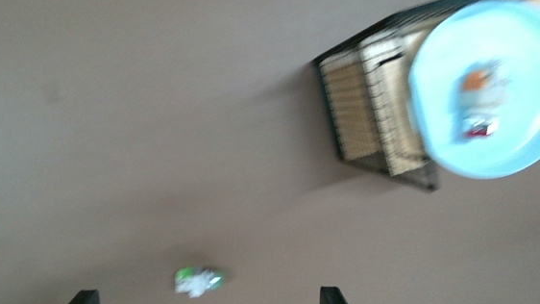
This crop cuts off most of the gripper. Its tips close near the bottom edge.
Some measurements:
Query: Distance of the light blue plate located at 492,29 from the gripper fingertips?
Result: Close to 41.6 cm.
